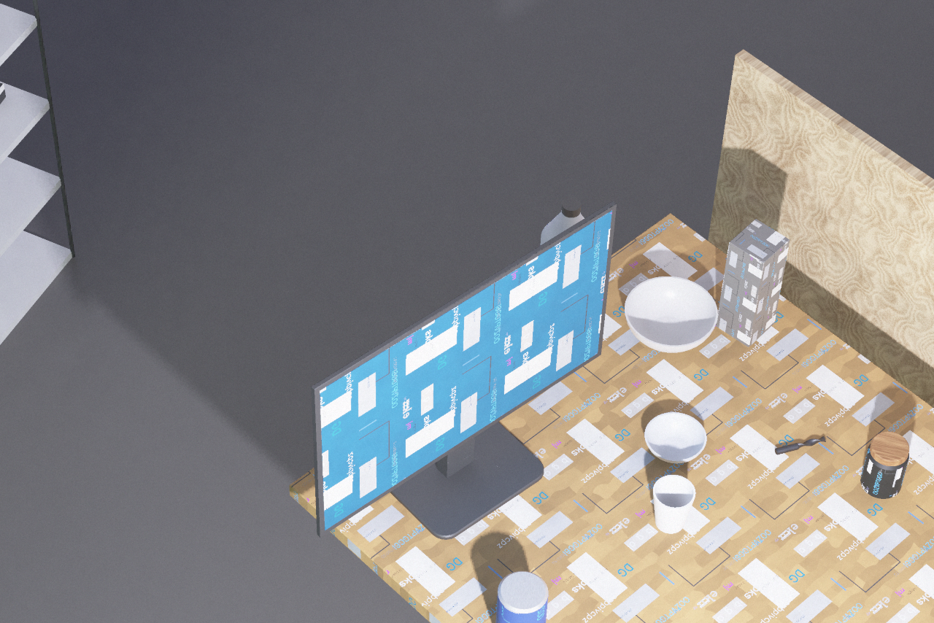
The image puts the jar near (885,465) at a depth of 3.7 meters.
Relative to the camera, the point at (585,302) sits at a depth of 3.7 meters.
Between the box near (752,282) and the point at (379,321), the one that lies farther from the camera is the point at (379,321).
